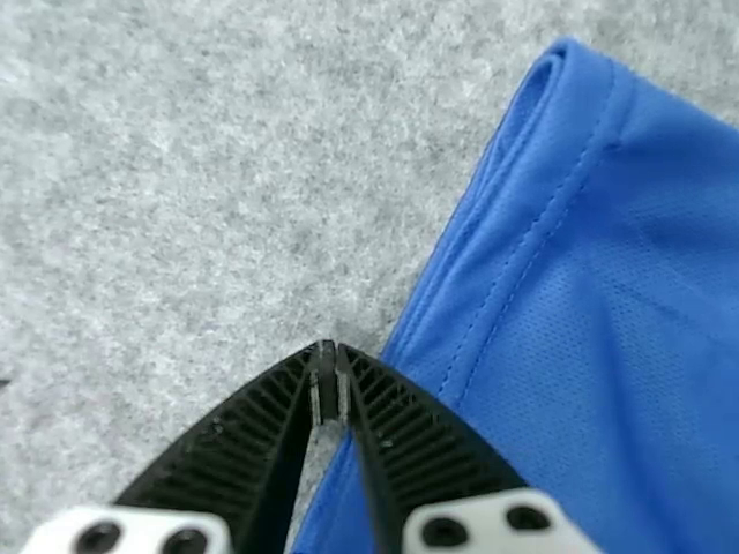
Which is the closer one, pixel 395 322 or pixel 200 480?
pixel 200 480

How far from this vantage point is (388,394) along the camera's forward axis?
0.340ft

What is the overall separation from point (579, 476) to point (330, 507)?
0.194 feet

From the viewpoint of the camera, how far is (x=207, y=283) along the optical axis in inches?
4.93

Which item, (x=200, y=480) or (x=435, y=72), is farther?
(x=435, y=72)

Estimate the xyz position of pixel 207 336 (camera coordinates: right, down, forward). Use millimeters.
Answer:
(-36, 16, 126)

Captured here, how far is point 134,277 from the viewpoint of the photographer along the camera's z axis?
0.125 meters

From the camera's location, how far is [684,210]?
0.120 m

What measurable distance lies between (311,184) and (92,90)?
5.5cm

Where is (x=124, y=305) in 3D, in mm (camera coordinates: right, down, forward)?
(-55, 8, 125)

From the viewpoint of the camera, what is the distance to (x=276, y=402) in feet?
0.338

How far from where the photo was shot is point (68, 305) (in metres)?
0.125

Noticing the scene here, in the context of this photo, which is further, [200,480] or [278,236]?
[278,236]

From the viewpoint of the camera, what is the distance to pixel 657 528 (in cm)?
12.6

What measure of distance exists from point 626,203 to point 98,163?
0.122 meters

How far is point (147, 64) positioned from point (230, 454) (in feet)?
0.293

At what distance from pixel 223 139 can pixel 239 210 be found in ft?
0.056

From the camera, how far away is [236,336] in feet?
0.413

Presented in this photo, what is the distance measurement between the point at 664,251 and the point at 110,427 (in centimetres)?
13.7

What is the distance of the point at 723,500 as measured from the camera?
122 mm

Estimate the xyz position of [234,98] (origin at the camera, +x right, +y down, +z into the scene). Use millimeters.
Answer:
(-28, -40, 123)
